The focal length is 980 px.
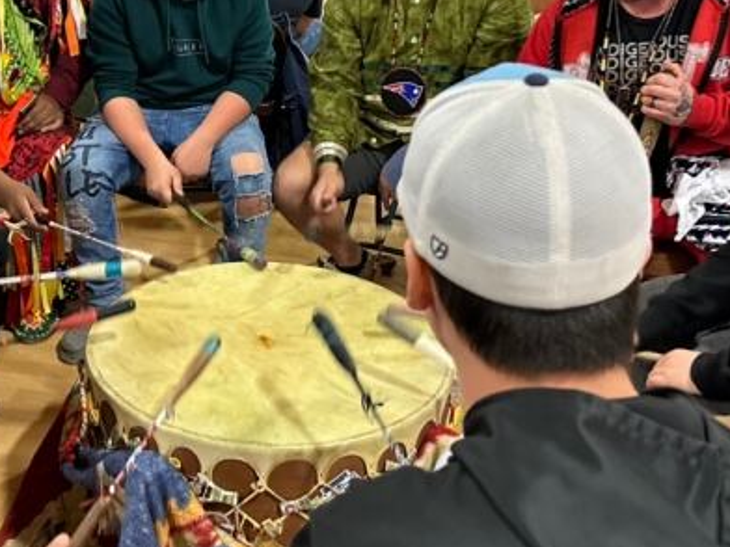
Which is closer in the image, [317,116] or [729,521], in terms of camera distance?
[729,521]

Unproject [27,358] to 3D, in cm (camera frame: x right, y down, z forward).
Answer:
(-104, 26, 293)

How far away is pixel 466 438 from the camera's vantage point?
87 cm

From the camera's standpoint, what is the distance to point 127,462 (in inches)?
71.6

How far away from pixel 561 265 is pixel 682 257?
224 centimetres

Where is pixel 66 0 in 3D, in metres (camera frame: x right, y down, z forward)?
(-0.92, -0.85, 2.91)

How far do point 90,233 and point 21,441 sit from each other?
631 mm

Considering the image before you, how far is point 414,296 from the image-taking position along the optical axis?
1.07 metres

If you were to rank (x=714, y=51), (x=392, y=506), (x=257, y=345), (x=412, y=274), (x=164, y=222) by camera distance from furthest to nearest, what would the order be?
(x=164, y=222) → (x=714, y=51) → (x=257, y=345) → (x=412, y=274) → (x=392, y=506)

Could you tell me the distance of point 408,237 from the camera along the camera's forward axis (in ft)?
3.38

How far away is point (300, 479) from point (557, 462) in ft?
3.55

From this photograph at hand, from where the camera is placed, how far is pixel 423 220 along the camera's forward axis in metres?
0.97

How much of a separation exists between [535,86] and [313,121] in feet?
7.30

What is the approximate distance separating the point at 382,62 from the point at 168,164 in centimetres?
77

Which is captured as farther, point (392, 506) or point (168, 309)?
point (168, 309)

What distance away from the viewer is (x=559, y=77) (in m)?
0.98

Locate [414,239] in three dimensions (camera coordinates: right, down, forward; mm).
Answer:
(48, -36, 999)

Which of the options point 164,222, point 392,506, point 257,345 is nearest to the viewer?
point 392,506

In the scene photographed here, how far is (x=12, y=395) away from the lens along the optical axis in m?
2.77

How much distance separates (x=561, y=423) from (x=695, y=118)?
2.19 metres

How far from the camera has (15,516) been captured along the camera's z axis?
7.26 feet

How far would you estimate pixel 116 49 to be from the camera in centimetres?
293
